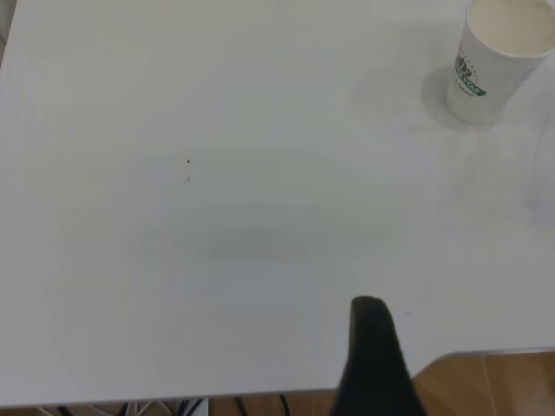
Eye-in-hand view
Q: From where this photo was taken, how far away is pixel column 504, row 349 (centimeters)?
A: 47.4 cm
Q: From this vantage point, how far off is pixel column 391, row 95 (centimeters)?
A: 59.5 cm
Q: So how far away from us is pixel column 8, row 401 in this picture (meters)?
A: 0.457 m
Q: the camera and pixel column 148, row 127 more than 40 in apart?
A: No
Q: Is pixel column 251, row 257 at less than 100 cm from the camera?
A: Yes
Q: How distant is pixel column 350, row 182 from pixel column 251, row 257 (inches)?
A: 5.2 in
